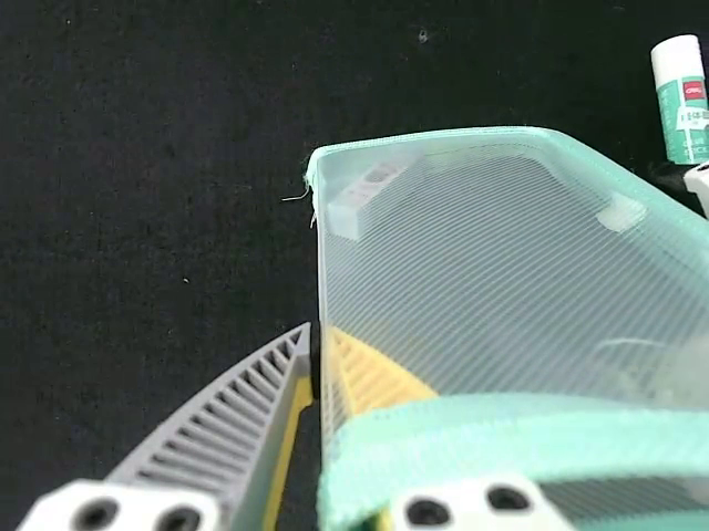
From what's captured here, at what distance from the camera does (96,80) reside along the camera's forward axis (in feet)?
0.861

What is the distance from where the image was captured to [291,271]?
0.248 metres

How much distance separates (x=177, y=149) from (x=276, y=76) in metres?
0.062

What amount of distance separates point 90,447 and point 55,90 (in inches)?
7.23

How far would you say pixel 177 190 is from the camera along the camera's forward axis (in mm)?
255

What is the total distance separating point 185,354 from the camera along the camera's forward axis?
24.9 cm

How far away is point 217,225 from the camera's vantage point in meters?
0.253

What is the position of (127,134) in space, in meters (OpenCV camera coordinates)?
(-0.110, -0.064, 0.259)

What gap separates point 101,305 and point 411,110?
183mm

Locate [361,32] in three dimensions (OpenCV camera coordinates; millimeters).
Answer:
(9, -114, 254)

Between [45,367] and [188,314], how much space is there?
7.7 cm

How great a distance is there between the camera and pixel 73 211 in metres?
0.259

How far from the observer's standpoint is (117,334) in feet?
0.827

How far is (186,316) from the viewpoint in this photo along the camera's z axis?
0.250 meters

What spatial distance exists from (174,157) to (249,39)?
7.2 cm

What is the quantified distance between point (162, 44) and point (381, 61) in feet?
0.372

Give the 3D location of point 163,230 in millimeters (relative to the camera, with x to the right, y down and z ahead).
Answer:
(-90, -15, 254)

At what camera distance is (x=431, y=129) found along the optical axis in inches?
9.78
